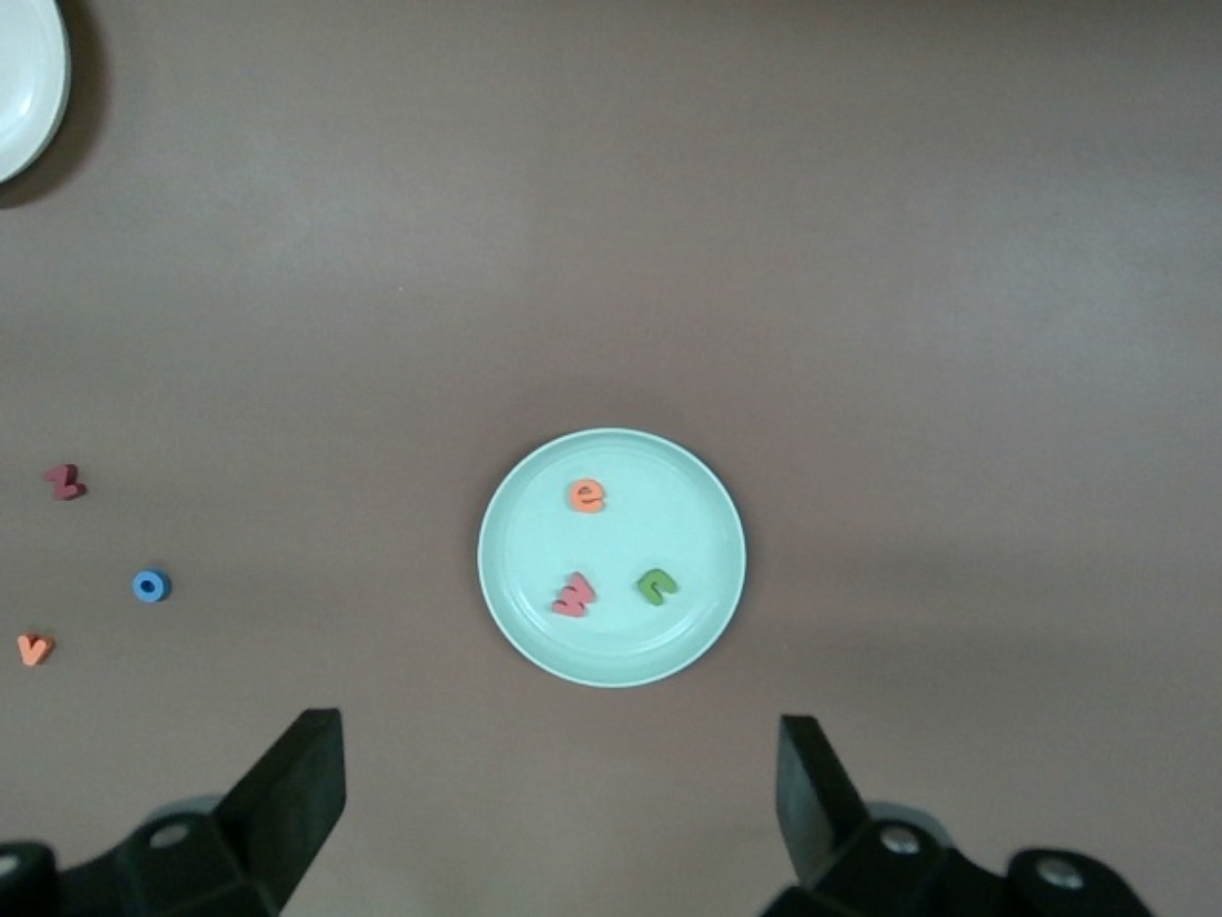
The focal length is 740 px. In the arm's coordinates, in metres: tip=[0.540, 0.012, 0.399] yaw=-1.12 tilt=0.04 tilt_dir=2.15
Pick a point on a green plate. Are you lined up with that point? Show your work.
Green plate: at (611, 459)
Where the gripper would land: (614, 477)
Gap right in the picture ≈ -0.001 m
Gap up in the picture ≈ 0.014 m
Picture right, in the arm's axes = (cos(yaw), sin(yaw)) = (cos(-1.12), sin(-1.12)) = (0.436, -0.900)
Picture up, in the arm's axes = (-sin(yaw), cos(yaw)) = (0.900, 0.436)
Move = gap right × picture right + gap up × picture up = -0.001 × (0.436, -0.900) + 0.014 × (0.900, 0.436) = (0.012, 0.007) m
Goal = tip + move = (0.540, 0.012) + (0.012, 0.007) = (0.552, 0.019) m
Distance to move = √(0.012² + 0.007²) = 0.014 m
Lined up (within 0.02 m)? 0.014 < 0.02, so yes
